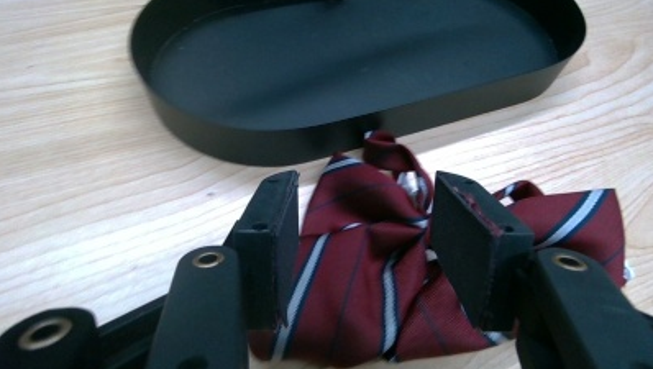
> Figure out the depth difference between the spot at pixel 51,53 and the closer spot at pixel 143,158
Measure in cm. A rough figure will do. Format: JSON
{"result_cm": 4}
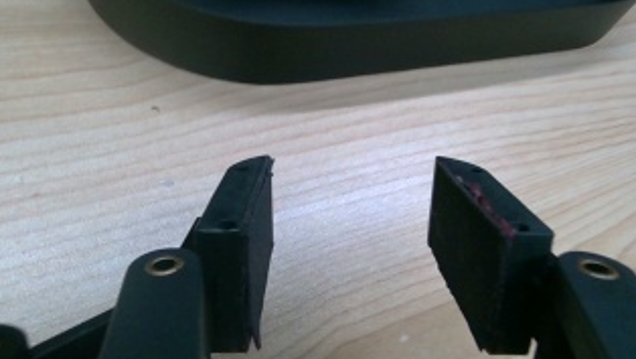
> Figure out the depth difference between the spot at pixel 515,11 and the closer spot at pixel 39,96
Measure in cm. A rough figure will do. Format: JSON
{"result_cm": 3}
